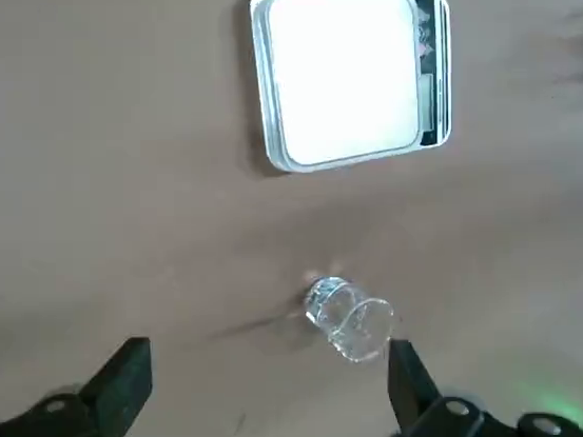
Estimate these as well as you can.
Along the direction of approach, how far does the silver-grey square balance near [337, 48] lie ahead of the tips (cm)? 20.3 cm
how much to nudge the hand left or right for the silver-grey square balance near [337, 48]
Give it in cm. 4.1 cm right
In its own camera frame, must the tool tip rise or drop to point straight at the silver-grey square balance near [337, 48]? Up
